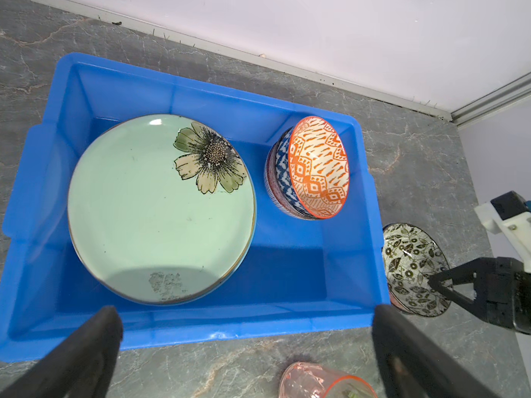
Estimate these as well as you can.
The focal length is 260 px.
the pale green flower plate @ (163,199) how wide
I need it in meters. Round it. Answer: 0.20 m.
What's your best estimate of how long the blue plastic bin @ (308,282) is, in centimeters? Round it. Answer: 38 cm.
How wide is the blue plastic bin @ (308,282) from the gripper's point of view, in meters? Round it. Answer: 0.24 m.
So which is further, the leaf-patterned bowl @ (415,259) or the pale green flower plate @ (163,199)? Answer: The leaf-patterned bowl.
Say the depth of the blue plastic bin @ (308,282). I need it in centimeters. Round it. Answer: 37 cm.
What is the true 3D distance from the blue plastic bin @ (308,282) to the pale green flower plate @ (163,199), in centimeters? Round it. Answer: 23 cm.
